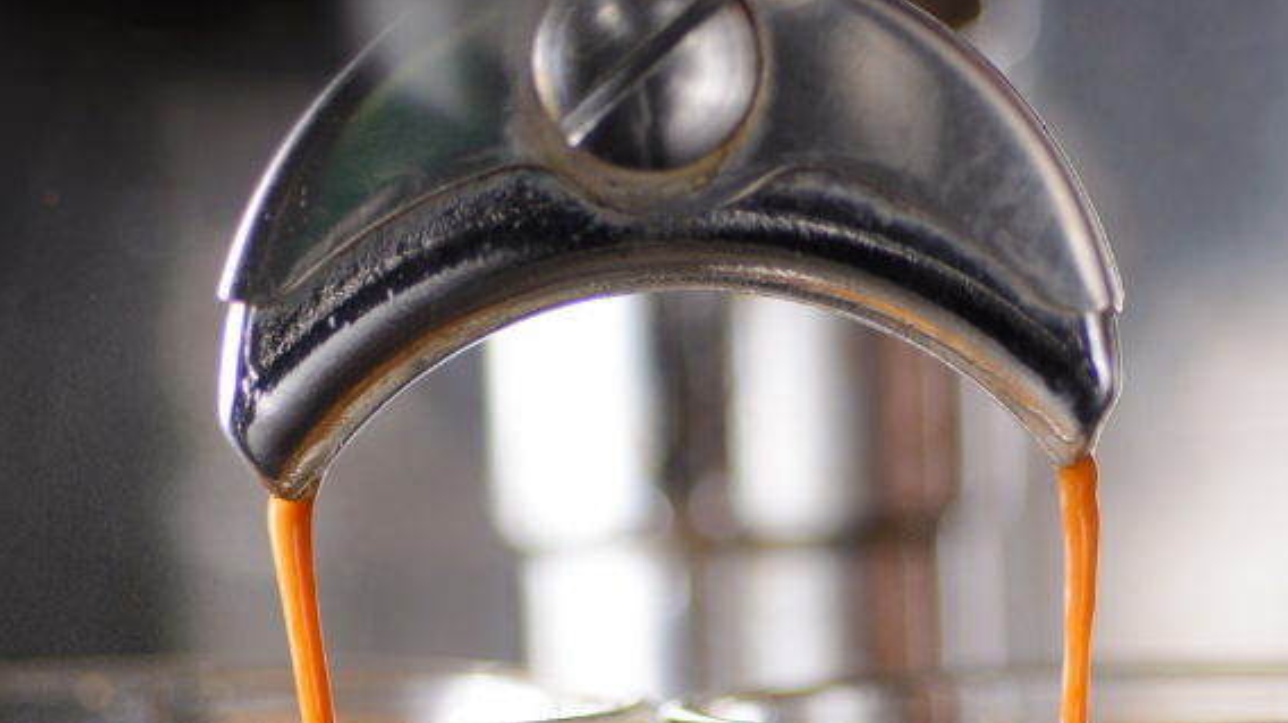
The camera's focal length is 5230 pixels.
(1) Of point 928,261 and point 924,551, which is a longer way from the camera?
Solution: point 924,551
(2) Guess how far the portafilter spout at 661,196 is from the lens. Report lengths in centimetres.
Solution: 28.3 cm
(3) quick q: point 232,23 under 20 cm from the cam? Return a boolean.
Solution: false
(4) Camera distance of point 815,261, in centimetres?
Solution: 28.3 cm
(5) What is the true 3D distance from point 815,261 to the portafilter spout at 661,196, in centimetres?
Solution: 0.9 cm
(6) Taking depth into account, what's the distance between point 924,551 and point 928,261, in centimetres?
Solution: 7.6 cm
